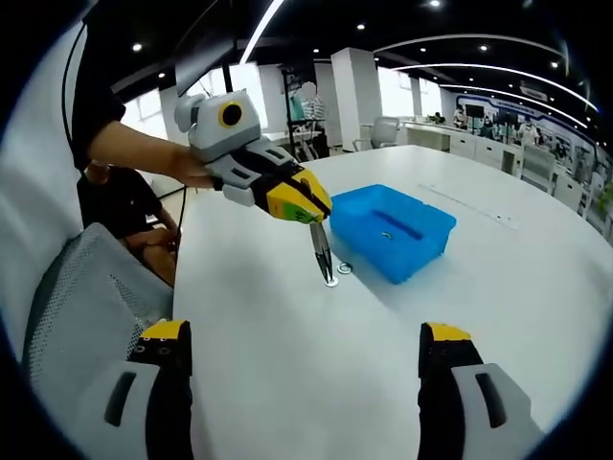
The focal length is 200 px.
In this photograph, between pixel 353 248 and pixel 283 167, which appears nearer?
pixel 283 167

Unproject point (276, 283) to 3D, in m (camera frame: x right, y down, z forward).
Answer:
(-0.039, 0.061, 0.244)

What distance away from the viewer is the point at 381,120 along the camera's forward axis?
2.335 meters

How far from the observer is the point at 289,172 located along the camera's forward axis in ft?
0.590

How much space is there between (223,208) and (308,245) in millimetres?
292

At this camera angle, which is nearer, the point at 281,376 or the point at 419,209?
the point at 281,376

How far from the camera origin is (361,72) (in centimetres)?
314.2

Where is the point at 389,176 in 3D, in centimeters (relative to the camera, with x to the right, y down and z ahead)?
(23.3, -16.3, 52.8)

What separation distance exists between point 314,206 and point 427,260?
0.169 metres

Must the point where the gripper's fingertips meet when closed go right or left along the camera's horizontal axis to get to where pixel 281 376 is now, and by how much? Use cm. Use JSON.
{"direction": "left", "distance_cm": 2.7}

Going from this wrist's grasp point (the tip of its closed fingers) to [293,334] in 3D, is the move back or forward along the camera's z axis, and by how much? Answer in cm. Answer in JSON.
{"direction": "forward", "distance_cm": 5.4}

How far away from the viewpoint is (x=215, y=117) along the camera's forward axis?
0.154m

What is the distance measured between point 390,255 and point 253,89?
4676mm

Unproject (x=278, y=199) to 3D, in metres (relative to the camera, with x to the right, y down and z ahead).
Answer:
(-0.024, -0.027, 0.159)

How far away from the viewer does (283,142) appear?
6.679 feet

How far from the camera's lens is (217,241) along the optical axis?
0.349 metres

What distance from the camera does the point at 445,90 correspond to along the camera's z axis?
4.242m

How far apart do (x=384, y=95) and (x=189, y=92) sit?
15.113 ft

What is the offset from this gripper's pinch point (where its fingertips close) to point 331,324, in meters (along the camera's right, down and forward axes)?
(0.020, 0.028, 0.059)

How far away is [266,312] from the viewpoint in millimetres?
205

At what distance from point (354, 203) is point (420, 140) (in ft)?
10.533

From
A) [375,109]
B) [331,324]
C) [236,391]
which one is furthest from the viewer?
[375,109]

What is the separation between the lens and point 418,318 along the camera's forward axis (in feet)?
0.556

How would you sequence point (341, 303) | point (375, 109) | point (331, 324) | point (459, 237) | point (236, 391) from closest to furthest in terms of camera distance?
point (236, 391), point (331, 324), point (341, 303), point (459, 237), point (375, 109)

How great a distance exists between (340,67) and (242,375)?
4932 mm

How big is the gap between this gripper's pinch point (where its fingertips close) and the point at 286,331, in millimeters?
72

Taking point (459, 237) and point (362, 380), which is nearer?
point (362, 380)
